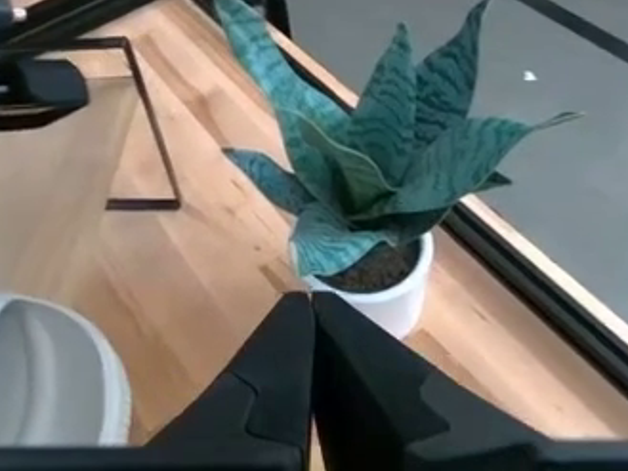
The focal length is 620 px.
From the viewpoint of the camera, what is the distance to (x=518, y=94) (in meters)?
2.014

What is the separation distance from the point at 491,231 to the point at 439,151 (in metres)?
0.193

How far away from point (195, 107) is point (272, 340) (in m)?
0.578

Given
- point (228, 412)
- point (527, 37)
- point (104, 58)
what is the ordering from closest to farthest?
point (228, 412) < point (104, 58) < point (527, 37)

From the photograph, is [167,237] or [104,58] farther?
[104,58]

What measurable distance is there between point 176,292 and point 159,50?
33.1cm

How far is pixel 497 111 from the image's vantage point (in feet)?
6.475

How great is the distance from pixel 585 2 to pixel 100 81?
2.272 m

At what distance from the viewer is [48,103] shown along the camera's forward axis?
11.97 inches

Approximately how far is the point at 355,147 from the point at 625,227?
60.67 inches

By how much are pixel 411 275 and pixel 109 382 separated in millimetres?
212

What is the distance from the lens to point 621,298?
5.141 feet

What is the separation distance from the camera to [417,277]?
16.09 inches

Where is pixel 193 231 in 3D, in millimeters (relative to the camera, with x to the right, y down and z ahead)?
(-106, -3, 533)

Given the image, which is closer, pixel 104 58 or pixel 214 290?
pixel 214 290

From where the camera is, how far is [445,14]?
2274mm

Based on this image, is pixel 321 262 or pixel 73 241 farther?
pixel 73 241

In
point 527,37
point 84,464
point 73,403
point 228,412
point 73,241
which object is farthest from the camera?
point 527,37

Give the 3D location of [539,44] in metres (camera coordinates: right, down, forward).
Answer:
(0.761, -0.652, 2.156)

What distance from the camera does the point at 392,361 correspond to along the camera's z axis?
78 millimetres

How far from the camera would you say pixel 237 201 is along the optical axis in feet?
1.809

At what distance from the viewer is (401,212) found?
0.350 meters

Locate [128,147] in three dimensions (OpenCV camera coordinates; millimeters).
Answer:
(-185, -88, 600)
